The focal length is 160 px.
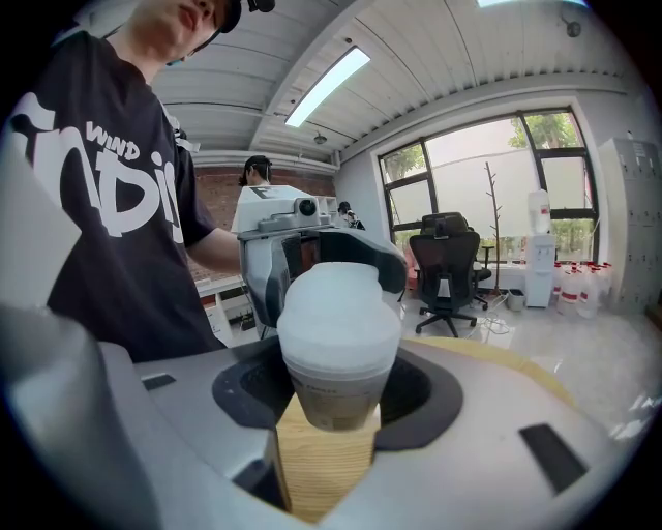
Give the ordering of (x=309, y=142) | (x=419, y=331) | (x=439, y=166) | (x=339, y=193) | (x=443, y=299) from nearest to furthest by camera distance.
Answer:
(x=443, y=299)
(x=419, y=331)
(x=439, y=166)
(x=309, y=142)
(x=339, y=193)

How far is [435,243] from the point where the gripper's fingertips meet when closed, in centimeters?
121.2

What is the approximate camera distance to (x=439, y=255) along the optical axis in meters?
1.070

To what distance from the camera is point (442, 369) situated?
7.5 cm

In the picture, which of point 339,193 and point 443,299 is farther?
point 339,193

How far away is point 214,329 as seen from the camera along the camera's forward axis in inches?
59.04

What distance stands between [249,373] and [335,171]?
3849 millimetres

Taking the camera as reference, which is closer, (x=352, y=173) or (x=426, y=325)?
(x=426, y=325)

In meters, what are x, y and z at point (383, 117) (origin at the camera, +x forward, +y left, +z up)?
(2.032, -0.796, 2.394)

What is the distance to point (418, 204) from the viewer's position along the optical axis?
2.590m

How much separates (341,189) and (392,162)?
4.249 feet

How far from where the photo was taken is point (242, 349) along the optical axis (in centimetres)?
7.8

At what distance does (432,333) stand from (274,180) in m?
3.373

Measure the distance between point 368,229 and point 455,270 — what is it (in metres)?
2.295

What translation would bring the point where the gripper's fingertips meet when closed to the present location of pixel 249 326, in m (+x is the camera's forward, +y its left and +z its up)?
(1.884, 1.243, -0.924)

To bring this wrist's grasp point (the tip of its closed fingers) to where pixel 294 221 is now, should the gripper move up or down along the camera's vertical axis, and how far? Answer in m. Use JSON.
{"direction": "up", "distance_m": 0.093}

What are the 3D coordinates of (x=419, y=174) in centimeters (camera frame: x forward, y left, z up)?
(240.1, -149.3, 152.1)

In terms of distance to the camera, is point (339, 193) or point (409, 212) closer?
point (409, 212)

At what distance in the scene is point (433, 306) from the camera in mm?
1195

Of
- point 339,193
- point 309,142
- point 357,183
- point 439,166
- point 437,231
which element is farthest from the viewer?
point 339,193

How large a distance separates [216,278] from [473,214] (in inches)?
159.78

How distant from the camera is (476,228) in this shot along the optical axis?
192.1 cm

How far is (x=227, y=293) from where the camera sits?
2.010 m

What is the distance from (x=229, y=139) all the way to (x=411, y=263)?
3.613 metres

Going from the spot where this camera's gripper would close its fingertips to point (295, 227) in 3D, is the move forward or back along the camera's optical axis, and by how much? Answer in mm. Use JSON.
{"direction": "forward", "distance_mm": 51}

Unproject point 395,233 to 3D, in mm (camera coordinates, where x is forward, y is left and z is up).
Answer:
(3108, -1241, 538)

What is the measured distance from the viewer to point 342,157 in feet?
10.356
